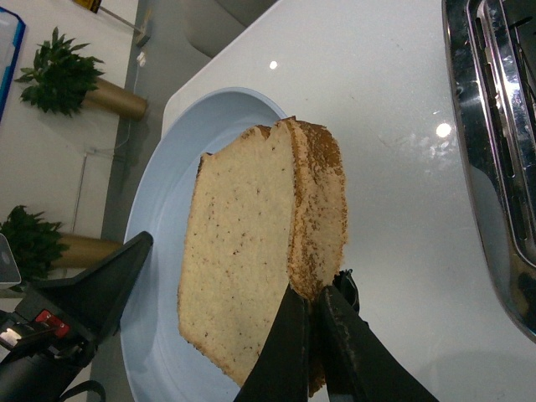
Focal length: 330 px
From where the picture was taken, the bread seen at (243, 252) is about 149 mm away.
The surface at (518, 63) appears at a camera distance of 171 mm.
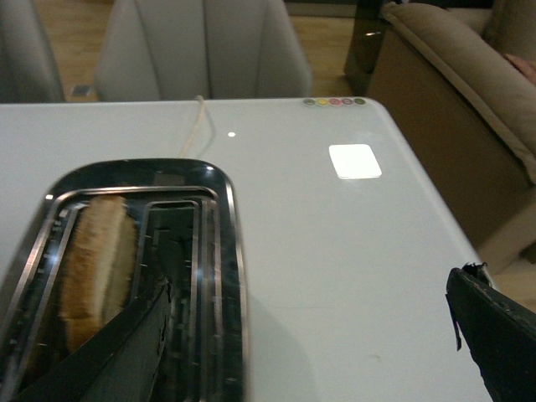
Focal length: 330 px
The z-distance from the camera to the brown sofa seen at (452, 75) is 1100 mm.
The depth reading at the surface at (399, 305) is 423 mm.
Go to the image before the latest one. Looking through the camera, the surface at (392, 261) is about 393 mm away.
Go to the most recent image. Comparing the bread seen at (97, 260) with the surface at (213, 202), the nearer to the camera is the bread seen at (97, 260).
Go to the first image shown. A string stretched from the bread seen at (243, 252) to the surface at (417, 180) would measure 307 mm.
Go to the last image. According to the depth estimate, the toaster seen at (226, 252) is 234 mm from the camera.
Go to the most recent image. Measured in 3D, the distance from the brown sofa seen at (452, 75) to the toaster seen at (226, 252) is 1173 mm.
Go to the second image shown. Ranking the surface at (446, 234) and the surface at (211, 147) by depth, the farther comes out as the surface at (211, 147).
